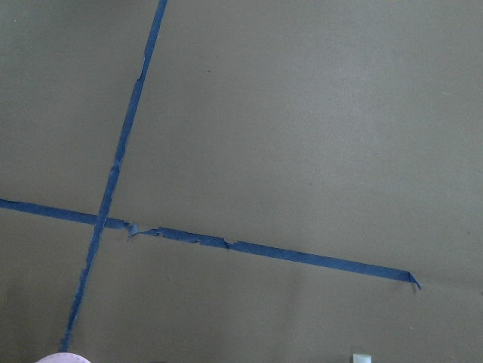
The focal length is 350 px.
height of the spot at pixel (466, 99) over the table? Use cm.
0.0 centimeters.
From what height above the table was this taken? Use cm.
34.9 centimeters.
